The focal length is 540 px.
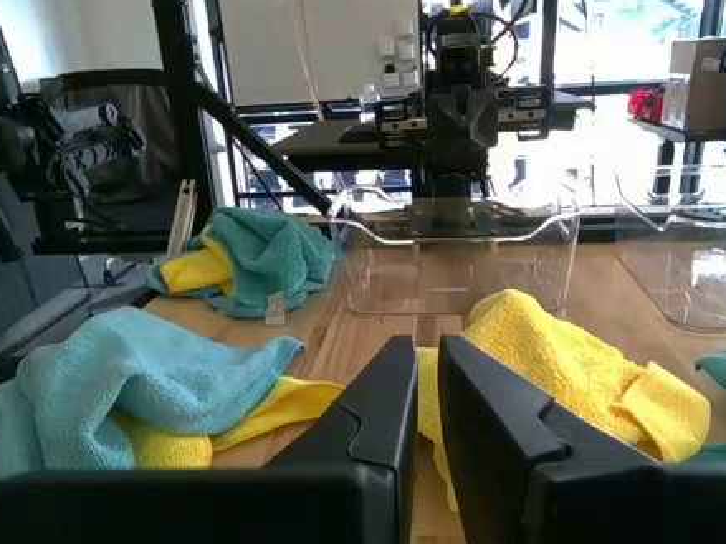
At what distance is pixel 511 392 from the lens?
0.078 meters

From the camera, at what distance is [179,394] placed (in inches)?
13.63

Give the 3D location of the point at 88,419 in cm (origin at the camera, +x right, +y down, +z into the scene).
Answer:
(-14.9, 8.0, 29.6)

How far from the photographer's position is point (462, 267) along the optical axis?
0.543 meters

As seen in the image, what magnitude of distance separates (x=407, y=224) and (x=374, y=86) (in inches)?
95.27

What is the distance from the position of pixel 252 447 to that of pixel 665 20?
11.158ft

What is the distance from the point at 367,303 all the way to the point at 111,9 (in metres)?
3.276

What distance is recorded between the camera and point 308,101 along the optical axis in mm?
2941

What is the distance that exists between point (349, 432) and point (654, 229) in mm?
563

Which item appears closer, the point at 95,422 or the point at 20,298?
the point at 95,422

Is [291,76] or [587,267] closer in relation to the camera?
[587,267]

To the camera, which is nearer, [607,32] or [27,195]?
[27,195]

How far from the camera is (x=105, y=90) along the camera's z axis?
2243mm

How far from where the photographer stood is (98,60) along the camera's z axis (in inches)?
125.80

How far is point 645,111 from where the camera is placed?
9.226 feet

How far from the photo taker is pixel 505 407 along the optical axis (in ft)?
0.239

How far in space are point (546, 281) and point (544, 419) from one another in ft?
1.661

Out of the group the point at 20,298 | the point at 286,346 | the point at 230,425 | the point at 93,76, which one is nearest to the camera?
the point at 230,425

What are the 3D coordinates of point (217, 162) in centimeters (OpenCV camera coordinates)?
(-20.6, -15.5, 76.5)

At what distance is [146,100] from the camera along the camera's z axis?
232.4 cm

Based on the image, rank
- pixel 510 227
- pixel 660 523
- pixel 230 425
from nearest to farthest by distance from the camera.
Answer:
pixel 660 523 < pixel 230 425 < pixel 510 227

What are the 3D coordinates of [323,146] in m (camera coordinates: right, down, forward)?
(-0.096, -0.308, 1.316)

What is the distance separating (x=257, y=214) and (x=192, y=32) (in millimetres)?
285
